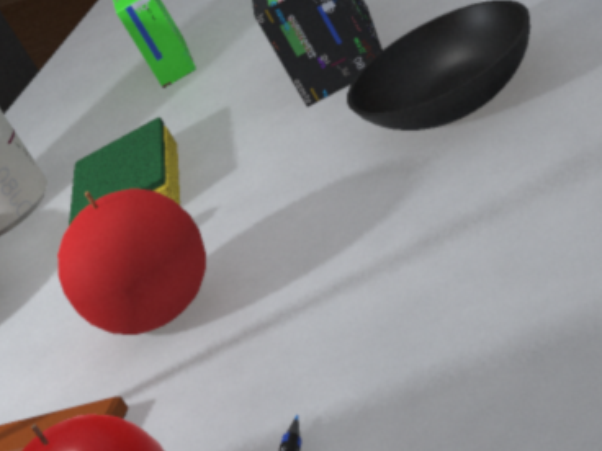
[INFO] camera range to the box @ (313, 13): 102.5cm
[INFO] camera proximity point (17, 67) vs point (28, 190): point (28, 190)
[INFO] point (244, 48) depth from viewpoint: 121.3cm
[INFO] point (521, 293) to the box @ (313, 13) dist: 34.0cm
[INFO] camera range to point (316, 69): 104.1cm
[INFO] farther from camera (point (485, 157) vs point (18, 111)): point (18, 111)
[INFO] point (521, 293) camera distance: 74.2cm
